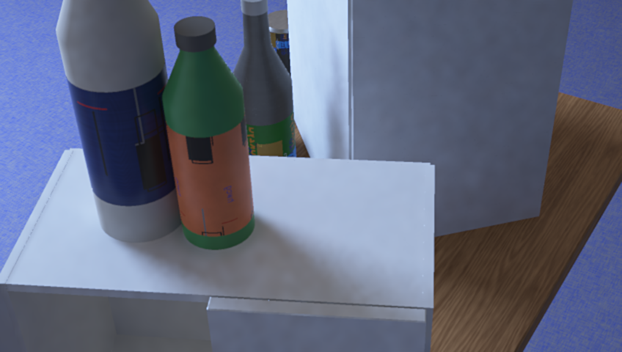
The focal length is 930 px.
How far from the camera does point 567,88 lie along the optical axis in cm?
283.6

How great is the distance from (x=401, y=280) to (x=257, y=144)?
0.43 metres

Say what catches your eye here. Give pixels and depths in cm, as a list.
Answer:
- bottle (208,140): 70.2 cm

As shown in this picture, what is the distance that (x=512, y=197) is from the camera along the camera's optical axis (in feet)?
3.81

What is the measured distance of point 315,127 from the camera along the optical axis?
4.039ft

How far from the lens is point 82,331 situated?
933 mm

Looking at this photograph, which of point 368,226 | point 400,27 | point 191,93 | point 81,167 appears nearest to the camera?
point 191,93

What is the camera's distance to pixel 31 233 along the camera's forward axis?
79.5cm

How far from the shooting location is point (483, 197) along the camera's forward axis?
3.765ft

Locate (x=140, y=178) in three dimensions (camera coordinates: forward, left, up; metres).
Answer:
(0.741, 0.135, -0.002)

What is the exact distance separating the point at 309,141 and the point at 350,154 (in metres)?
0.23

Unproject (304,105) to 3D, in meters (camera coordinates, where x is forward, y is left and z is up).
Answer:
(1.282, 0.010, 0.096)

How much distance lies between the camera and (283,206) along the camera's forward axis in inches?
31.98

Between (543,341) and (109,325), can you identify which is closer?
(109,325)

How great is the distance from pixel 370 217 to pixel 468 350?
0.30m

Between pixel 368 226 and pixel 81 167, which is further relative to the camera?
pixel 81 167

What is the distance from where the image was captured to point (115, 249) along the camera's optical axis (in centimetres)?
77.5

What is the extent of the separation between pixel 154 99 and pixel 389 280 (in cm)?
23.1
